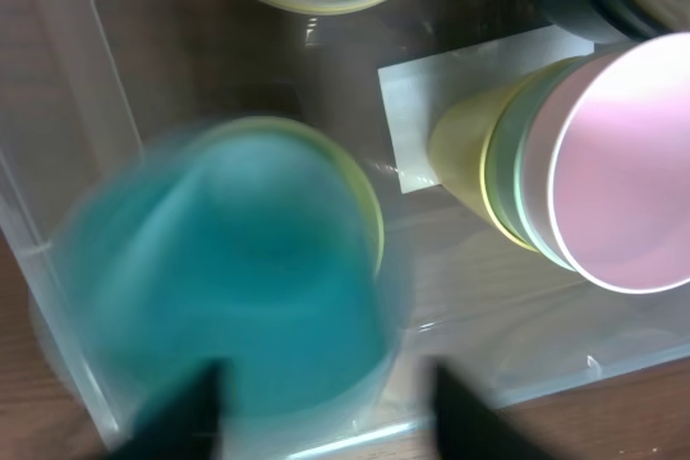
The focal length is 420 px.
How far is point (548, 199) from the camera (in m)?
0.12
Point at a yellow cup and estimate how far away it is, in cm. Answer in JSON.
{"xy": [463, 132], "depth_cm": 18.5}
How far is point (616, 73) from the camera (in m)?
0.12
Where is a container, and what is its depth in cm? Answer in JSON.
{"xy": [616, 215], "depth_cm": 13.5}
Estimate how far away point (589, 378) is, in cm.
30.7
